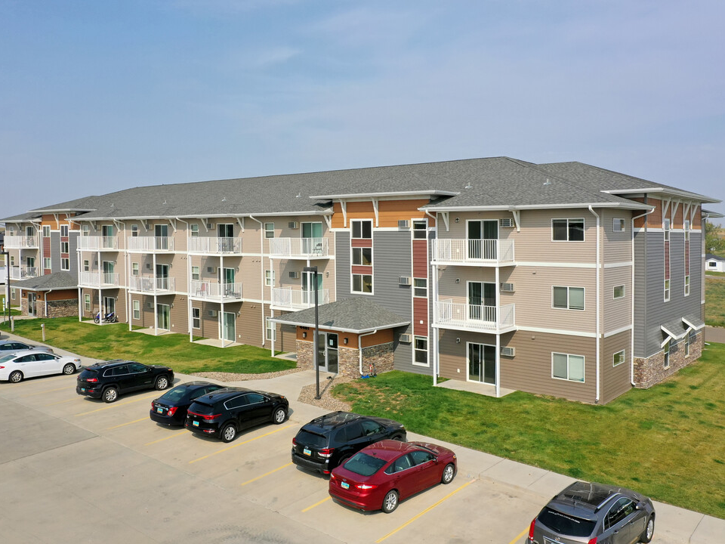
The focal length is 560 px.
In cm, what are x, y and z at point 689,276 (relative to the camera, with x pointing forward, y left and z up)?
(3079, -1776, -23)

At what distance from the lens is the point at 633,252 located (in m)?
25.1

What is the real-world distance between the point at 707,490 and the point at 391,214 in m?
17.7

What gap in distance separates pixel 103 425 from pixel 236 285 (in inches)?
663

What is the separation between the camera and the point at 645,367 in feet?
82.5

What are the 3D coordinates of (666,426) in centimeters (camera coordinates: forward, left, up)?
(2054, -1101, -559)

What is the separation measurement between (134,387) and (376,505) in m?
14.9

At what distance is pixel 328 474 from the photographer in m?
15.3

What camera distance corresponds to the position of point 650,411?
871 inches

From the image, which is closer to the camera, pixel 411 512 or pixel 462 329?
pixel 411 512

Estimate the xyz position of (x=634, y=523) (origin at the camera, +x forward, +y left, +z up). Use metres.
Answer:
(11.90, -5.71, -5.27)

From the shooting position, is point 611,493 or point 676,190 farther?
point 676,190

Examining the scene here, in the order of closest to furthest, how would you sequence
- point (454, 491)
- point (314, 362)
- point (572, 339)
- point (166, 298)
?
point (454, 491) → point (572, 339) → point (314, 362) → point (166, 298)

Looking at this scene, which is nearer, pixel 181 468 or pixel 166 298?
pixel 181 468

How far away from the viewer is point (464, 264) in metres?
24.7

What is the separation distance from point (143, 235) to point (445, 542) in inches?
1436

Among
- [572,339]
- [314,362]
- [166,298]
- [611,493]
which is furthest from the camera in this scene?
[166,298]

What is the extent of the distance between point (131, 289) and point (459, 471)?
32.3 m

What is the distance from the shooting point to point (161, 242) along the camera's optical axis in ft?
135

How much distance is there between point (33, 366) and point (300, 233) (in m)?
15.2

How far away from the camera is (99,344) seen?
36.1 metres

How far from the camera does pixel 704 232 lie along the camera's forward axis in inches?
1310

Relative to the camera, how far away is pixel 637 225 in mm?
25196
